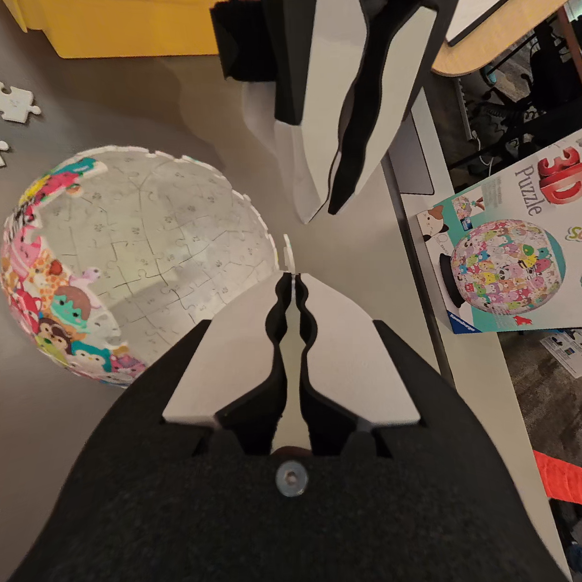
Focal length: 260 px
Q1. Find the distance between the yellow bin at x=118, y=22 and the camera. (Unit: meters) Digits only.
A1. 0.210

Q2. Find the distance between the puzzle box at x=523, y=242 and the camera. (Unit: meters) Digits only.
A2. 0.302

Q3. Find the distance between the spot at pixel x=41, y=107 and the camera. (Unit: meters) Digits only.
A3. 0.203

